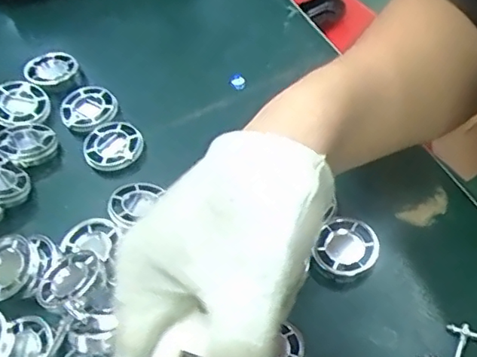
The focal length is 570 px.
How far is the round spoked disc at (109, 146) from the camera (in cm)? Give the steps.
Endpoints: (82, 146), (145, 146)
Actual span: about 4.3 cm
Span in pixels = 145 - 82 = 63 px
Depth = focal length * actual span / span in pixels = 570 * 4.3 / 63 = 38.9 cm
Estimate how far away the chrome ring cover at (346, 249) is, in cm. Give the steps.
Endpoints: (313, 250), (379, 250)
Actual span: about 3.9 cm
Span in pixels = 379 - 313 = 66 px
Depth = focal length * actual span / span in pixels = 570 * 3.9 / 66 = 33.7 cm
